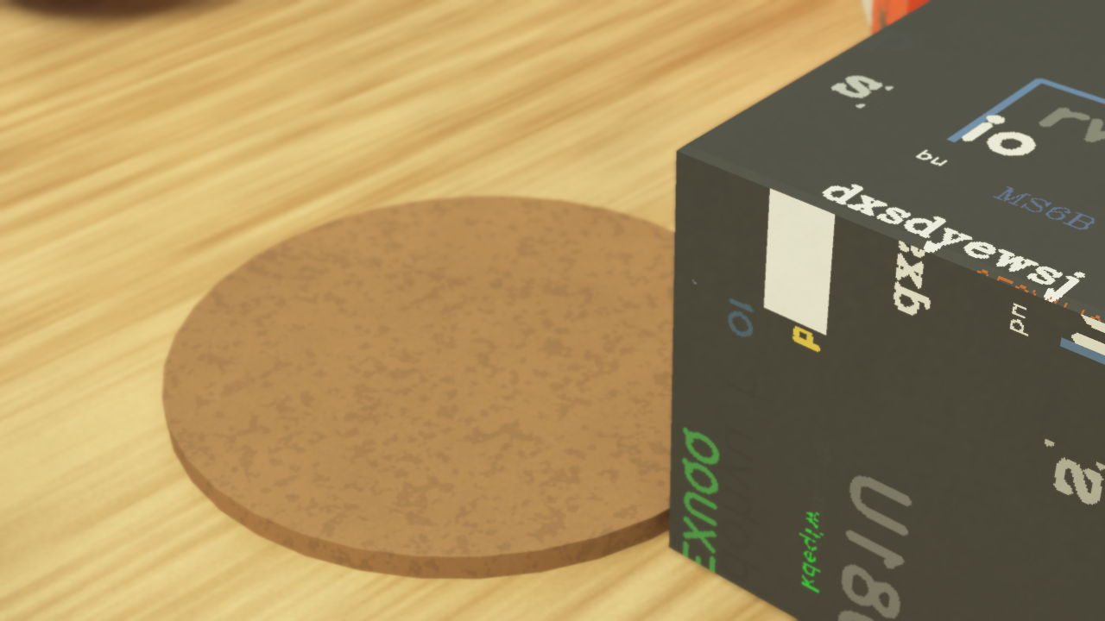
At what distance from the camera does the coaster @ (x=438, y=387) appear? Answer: 0.284m.
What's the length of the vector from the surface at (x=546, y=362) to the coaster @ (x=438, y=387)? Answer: 0.018m.
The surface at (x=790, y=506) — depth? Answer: 0.237m.
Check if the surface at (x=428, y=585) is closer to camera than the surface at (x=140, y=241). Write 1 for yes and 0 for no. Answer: 1
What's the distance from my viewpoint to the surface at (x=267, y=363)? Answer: 0.291m.
